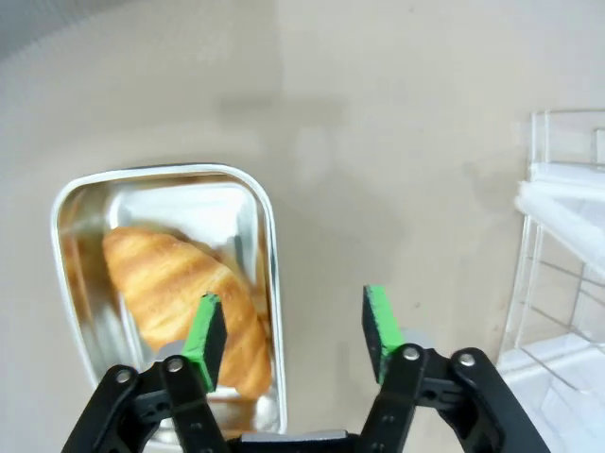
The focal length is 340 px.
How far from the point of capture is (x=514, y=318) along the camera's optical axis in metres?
0.251

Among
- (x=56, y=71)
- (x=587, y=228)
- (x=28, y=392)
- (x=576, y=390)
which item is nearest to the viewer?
(x=587, y=228)

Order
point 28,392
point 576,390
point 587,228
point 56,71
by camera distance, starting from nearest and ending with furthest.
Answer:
1. point 587,228
2. point 56,71
3. point 28,392
4. point 576,390

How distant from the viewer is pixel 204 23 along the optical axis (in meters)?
0.190

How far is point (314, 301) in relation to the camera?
23.7cm

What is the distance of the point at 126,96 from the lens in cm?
19.7

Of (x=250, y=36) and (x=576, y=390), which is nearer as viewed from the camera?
(x=250, y=36)

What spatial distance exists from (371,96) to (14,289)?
32.9 centimetres

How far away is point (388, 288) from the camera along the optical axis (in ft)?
0.779

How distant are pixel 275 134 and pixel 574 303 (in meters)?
0.311

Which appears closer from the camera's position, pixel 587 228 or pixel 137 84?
pixel 587 228

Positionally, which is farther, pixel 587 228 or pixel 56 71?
pixel 56 71

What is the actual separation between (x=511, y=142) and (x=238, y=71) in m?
0.202

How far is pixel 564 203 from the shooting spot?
0.755 feet

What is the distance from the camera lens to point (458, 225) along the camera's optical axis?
0.230 metres

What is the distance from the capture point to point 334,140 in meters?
0.213

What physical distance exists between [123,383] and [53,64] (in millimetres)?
241

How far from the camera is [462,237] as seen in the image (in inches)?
9.16

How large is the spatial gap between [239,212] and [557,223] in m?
0.187

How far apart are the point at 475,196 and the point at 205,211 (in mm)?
189

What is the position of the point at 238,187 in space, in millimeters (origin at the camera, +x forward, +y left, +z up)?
(216, 41, 30)

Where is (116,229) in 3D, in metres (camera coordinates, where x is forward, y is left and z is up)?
(0.198, 0.120, 0.003)

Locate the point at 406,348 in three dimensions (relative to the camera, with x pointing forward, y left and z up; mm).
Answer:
(100, -32, -36)
